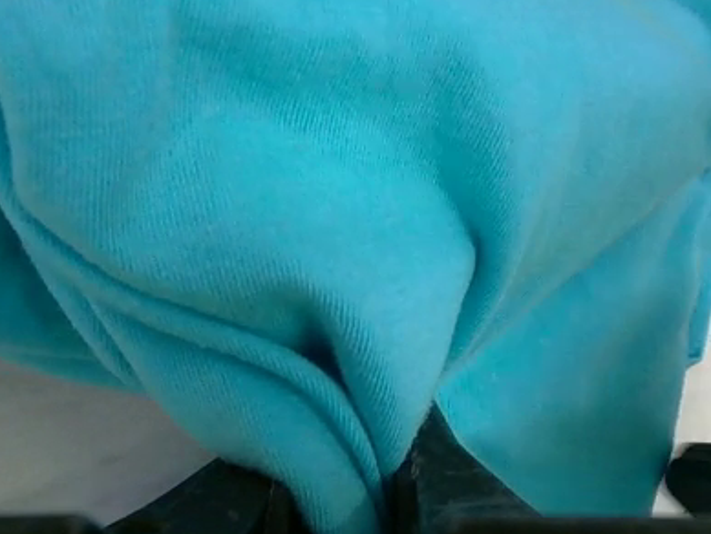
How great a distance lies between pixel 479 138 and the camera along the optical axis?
0.115 meters

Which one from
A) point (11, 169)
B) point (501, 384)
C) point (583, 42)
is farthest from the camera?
point (501, 384)

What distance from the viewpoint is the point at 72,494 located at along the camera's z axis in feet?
0.470

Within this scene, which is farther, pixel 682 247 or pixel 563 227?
pixel 682 247

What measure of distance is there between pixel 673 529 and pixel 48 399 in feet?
0.421

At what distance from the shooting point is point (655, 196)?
0.544 feet

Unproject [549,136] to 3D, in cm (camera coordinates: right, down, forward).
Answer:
(3.4, -2.3, 12.5)

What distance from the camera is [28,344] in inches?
4.65

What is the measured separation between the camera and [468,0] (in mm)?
115

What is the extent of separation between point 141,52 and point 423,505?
0.067m

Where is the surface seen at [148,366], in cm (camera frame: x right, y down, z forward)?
(-2.8, 1.4, 10.0)

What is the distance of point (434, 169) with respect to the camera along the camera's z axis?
0.117 m

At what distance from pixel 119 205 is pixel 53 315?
0.031 m

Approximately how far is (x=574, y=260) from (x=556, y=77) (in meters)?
0.046

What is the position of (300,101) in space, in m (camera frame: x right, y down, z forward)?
(-0.008, -0.024, 0.107)

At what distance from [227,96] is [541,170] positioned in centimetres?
5.6

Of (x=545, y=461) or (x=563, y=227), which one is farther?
(x=545, y=461)

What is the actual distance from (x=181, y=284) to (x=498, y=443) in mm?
103

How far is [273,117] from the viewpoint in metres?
0.106

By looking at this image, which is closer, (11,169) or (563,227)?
(11,169)

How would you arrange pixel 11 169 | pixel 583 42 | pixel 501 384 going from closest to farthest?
pixel 11 169, pixel 583 42, pixel 501 384

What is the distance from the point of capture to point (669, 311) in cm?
19.0

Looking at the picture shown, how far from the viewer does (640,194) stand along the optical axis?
0.526 feet
